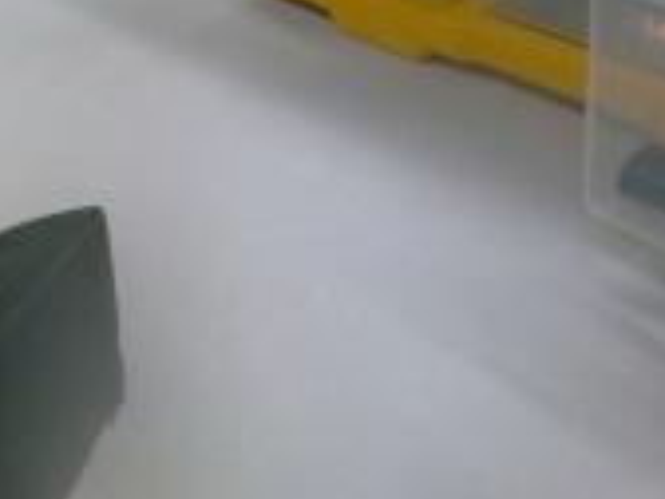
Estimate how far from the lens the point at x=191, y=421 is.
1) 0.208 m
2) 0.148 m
1
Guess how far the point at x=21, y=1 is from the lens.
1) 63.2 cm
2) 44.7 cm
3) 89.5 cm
2
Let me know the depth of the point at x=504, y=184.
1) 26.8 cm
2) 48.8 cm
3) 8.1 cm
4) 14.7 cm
1
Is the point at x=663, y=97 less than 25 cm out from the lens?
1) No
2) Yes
2
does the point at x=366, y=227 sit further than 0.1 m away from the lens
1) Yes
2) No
1
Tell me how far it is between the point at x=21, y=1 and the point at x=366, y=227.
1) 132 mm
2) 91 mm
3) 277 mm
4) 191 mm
3
